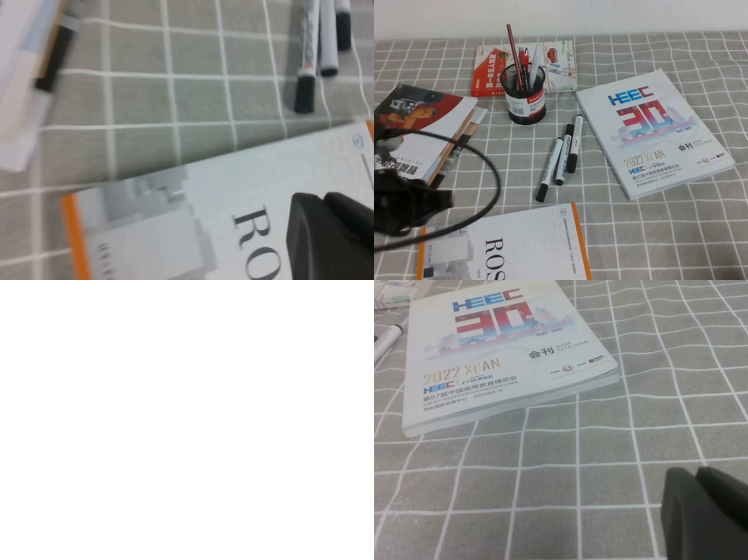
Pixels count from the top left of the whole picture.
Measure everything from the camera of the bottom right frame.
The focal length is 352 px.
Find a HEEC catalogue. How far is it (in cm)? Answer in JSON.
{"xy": [503, 350], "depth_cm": 37.3}
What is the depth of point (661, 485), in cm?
24.4
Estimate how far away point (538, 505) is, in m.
0.245
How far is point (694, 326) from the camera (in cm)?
37.9
